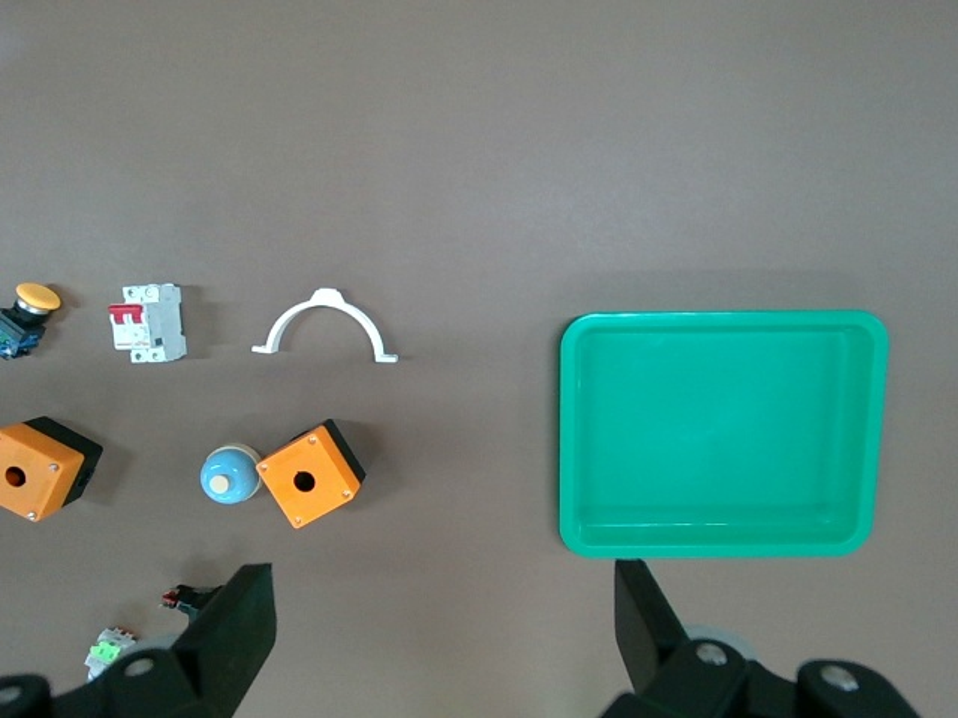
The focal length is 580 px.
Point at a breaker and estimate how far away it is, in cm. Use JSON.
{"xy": [147, 326], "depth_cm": 55.8}
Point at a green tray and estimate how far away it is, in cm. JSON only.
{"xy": [569, 450], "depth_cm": 60.7}
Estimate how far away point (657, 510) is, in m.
0.640
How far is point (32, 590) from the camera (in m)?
0.672
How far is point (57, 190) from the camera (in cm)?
60.4
